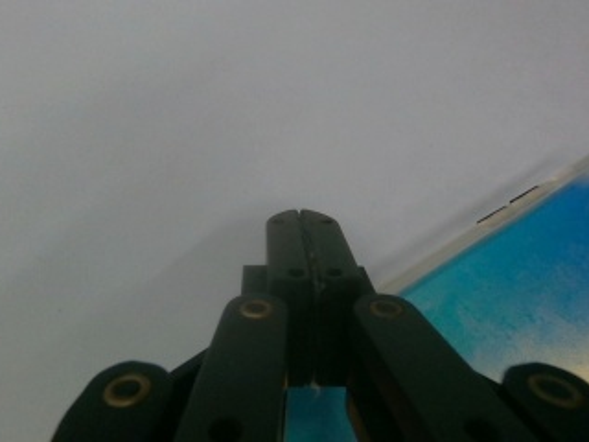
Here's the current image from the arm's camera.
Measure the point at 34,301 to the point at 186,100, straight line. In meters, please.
I'd say 0.077 m.
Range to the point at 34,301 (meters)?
I'd estimate 0.101 m.
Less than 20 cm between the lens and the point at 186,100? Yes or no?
yes
